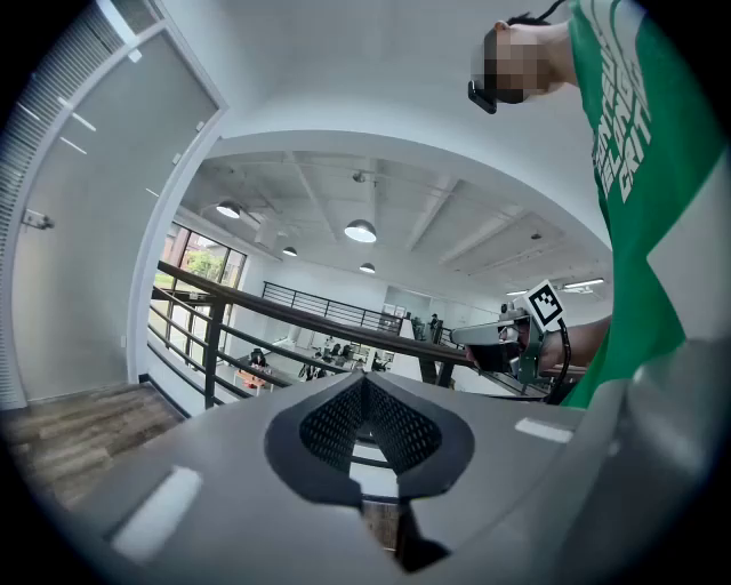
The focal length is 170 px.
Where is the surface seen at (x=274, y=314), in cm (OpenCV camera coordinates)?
(-46.7, 13.1, 82.3)

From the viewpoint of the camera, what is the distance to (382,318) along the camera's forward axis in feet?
17.699

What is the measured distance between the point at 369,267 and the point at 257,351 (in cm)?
404.5

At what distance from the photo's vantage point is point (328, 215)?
13.444ft

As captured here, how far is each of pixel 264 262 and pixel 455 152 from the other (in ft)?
19.562

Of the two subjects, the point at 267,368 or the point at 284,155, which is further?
the point at 267,368

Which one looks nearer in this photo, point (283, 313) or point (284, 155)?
point (283, 313)

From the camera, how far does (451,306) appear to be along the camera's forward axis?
18.210ft

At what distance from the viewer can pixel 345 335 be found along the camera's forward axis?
30.97 inches

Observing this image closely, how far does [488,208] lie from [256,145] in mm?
3789

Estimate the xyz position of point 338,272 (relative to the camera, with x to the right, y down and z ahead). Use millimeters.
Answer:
(-882, -546, 5542)

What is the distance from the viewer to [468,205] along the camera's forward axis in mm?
2995

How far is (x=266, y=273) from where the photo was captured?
548.1 centimetres

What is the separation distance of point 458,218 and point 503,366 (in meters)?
4.163

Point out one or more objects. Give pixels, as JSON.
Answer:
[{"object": "door", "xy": [103, 227]}]

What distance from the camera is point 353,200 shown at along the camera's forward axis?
3.545 m

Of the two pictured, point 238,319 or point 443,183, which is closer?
point 443,183

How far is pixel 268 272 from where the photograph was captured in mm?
5486
